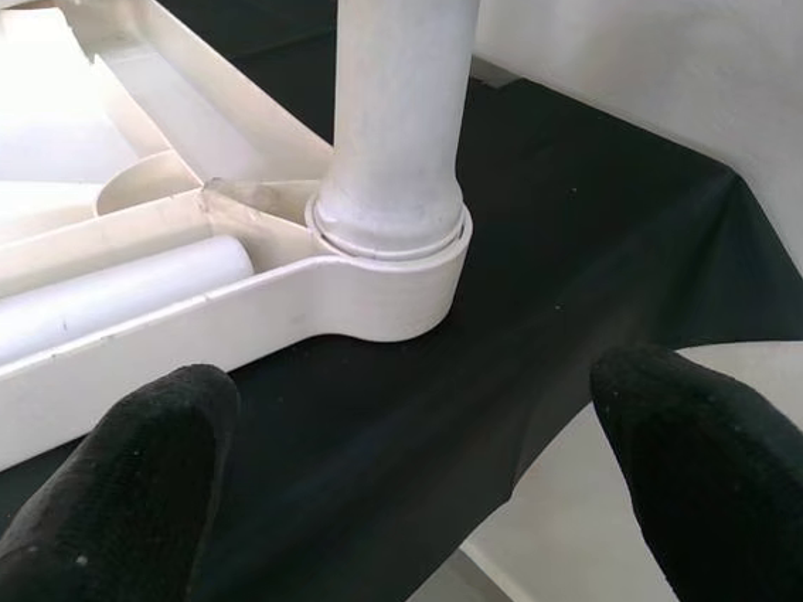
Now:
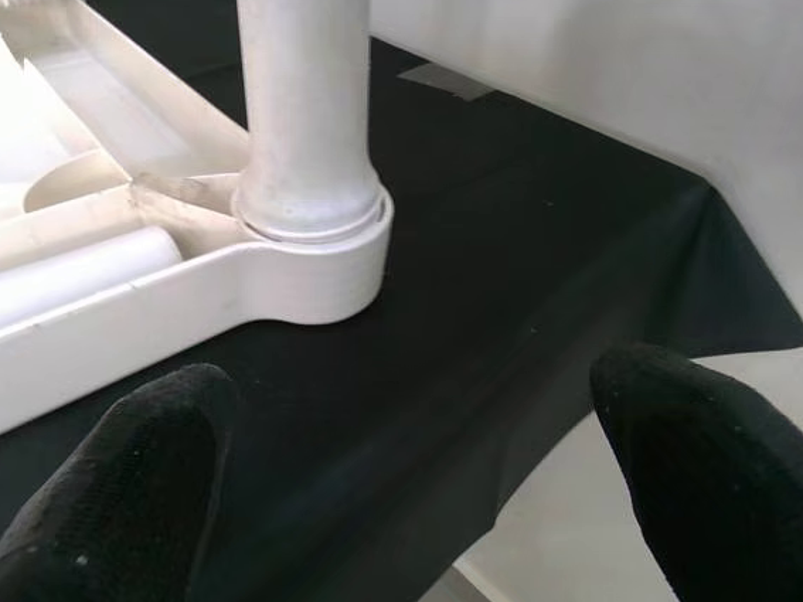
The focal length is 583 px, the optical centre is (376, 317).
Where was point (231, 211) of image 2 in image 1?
[305, 222]
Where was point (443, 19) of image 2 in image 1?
[512, 17]
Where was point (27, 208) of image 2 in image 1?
[100, 211]
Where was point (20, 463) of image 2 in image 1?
hidden
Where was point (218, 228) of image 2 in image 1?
[292, 239]
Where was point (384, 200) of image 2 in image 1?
[465, 217]
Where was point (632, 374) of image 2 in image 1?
on the gripper
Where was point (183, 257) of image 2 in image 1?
[255, 268]
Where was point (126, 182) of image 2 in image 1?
[198, 186]
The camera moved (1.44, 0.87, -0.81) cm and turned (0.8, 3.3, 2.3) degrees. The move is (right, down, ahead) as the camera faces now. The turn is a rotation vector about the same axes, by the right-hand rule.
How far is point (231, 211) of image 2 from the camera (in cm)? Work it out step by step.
Same point in image 1: (305, 222)
Lens distortion: small
With the camera's turn undone = (305, 222) rotated by (-0.8, -3.3, -2.3) degrees = (267, 233)
Shift in x = 267 − 231 = 36 px
Pixels from centre = 267 − 376 = -109 px
Depth = (focal length × move right − pixels from centre × move ahead) ÷ shift = (583 × 1.44 − (-109) × (-0.81)) ÷ 36 = (839.52 − 88.29) ÷ 36 = 751.23 ÷ 36 = 20.9 cm
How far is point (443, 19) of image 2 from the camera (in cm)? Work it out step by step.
Same point in image 1: (512, 17)
Lens distortion: small
With the camera's turn undone = (512, 17) rotated by (-0.8, -3.3, -2.3) degrees = (465, 26)
Shift in x = 465 − 443 = 22 px
Pixels from centre = 465 − 376 = 89 px
Depth = (focal length × move right − pixels from centre × move ahead) ÷ shift = (583 × 1.44 − 89 × (-0.81)) ÷ 22 = (839.52 − (-72.09)) ÷ 22 = 911.61 ÷ 22 = 41.4 cm
